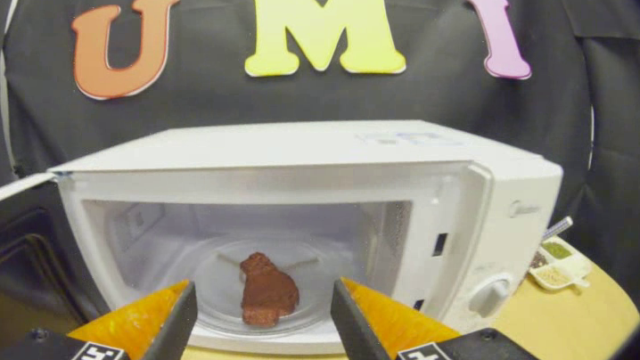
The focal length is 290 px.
> Is it the point at (463, 221) or the point at (313, 58) that's farther from the camera?
The point at (313, 58).
> Is it the point at (126, 323) or the point at (192, 183) that's farther from the camera?
The point at (192, 183).
> Is it the point at (151, 268) or the point at (226, 60) that's farther from the camera?
The point at (226, 60).
> how far apart the point at (226, 60) and the point at (126, 323)
Give it in centimeters.
60.8 cm.
> Work out how far the point at (138, 45) is from the camera's viewpoint. Give it in centimeters.
49.4 cm.
> how far is it the point at (463, 221) to the point at (192, 183)
Give it in centimeters.
19.8 cm.
